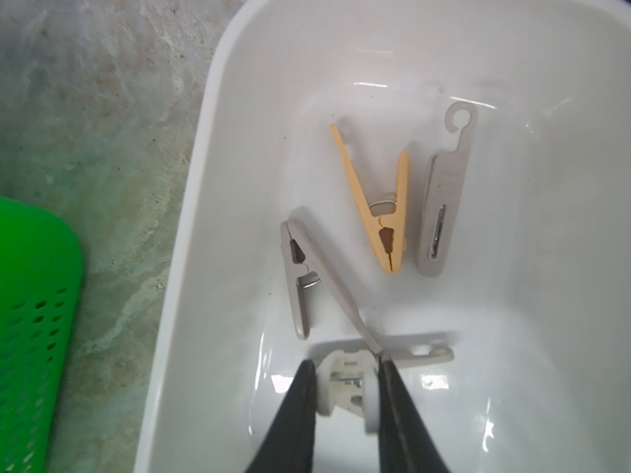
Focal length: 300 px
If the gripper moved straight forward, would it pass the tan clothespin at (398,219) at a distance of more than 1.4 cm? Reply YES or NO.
YES

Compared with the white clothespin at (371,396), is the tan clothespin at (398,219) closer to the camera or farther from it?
farther

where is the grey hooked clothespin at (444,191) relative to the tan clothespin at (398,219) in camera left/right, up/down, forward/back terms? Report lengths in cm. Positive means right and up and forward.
[+2.0, +1.3, -1.0]

